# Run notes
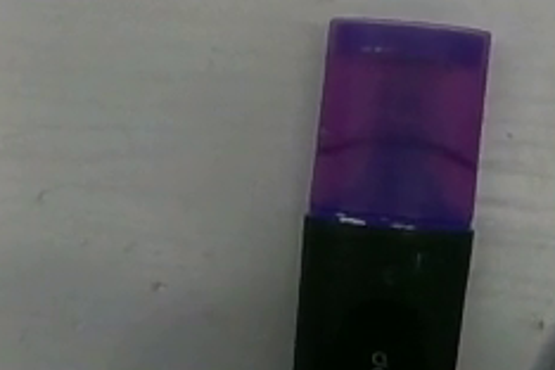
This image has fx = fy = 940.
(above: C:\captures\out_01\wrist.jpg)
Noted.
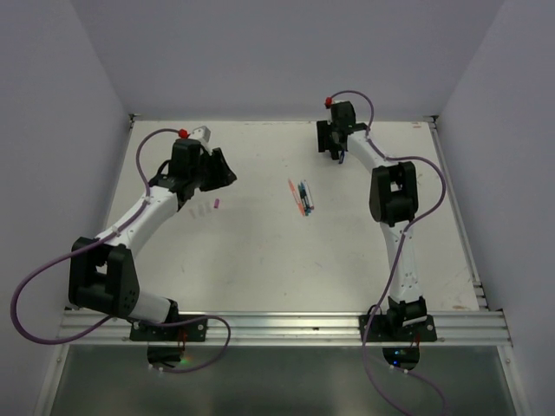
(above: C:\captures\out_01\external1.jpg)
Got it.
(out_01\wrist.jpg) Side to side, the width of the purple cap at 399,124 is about 0.026 m.
